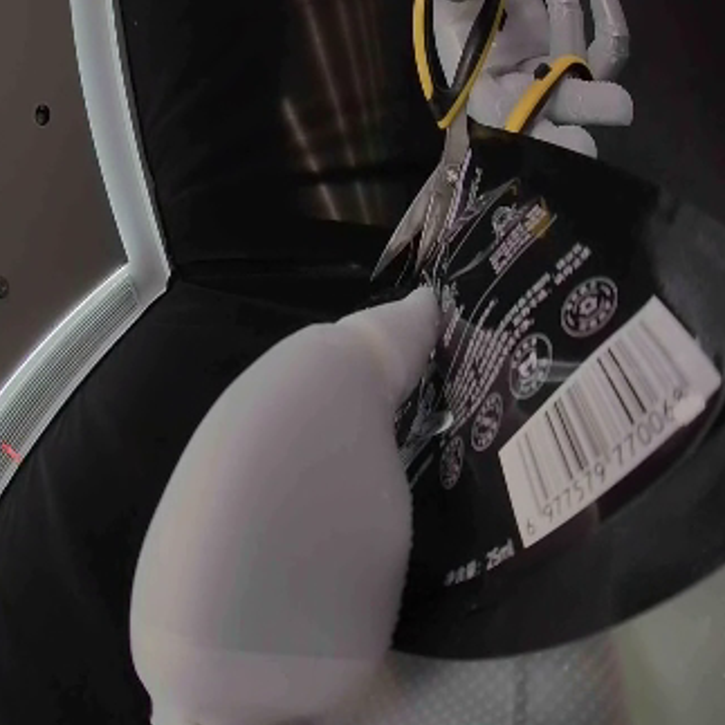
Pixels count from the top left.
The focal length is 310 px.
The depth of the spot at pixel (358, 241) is one hundred fourteen centimetres.
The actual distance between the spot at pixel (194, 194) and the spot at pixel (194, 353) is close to fifty-nine centimetres.
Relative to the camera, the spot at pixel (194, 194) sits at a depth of one hundred sixteen centimetres.
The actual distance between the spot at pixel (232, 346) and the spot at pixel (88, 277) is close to seventy-six centimetres.
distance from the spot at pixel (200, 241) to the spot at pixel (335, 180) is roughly seventy-two centimetres
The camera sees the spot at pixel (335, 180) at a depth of one hundred three centimetres.
